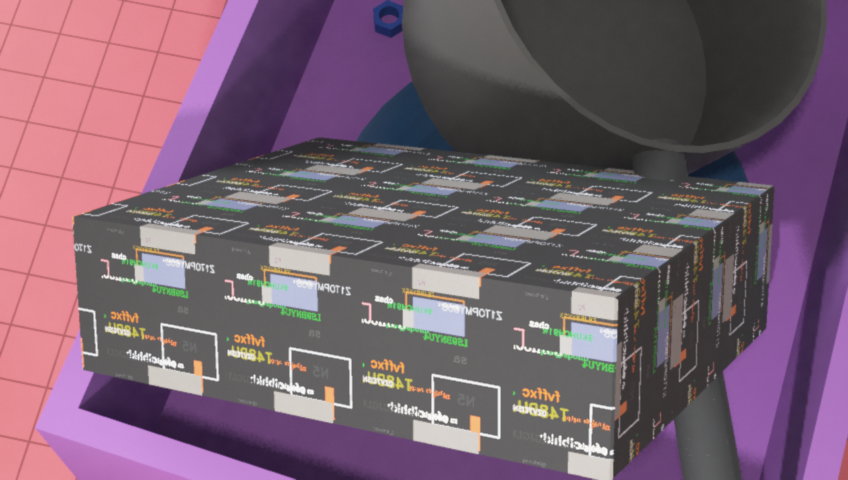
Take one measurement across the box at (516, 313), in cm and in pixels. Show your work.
Physical size ≈ 26.6 cm
Opposite edges: (75, 267), (754, 339)
Size in the image = √((754 - 75)² + (339 - 267)²) = 683 px
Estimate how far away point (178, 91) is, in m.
0.775
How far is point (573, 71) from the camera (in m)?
0.715
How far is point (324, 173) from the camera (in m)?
0.622
